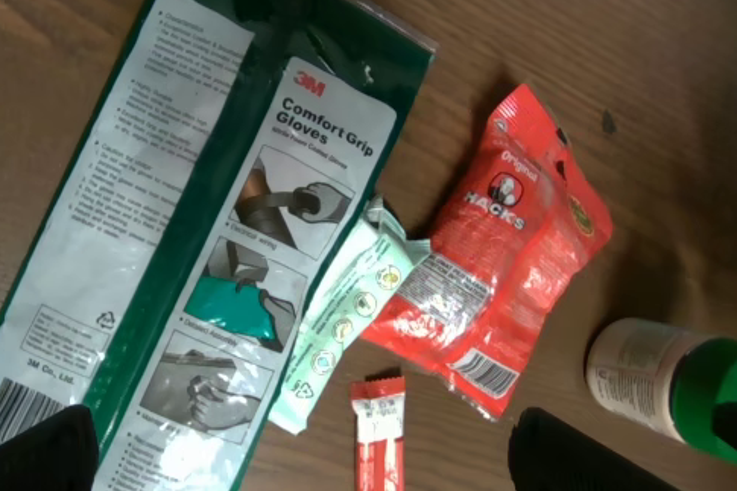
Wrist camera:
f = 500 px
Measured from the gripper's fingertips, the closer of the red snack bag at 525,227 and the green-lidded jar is the red snack bag.
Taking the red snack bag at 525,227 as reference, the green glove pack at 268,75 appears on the left side in the photo.
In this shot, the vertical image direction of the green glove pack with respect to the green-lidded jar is up.
